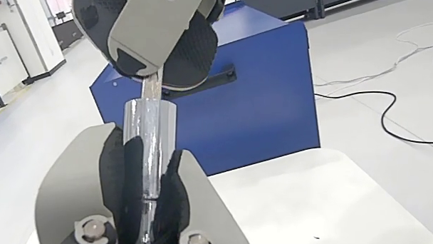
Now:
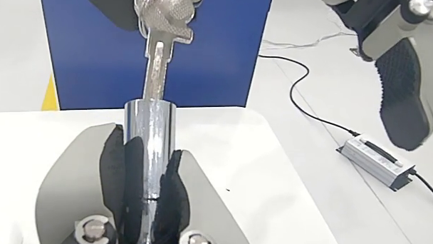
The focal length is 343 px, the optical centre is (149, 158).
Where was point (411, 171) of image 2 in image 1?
out of view
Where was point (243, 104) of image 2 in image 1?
[316, 145]
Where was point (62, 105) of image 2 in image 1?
hidden
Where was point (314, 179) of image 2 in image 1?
out of view
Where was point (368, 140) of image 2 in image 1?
out of view
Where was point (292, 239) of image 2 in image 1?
out of view
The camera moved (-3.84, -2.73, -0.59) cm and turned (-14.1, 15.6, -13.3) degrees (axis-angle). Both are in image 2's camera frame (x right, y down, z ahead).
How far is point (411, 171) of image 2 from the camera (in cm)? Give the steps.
Same point in image 1: out of view, so can't triangulate
Depth by eye ≈ 134.8 cm
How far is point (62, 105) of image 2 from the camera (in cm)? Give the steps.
Same point in image 1: hidden, so can't triangulate
Depth by eye ≈ 71.7 cm
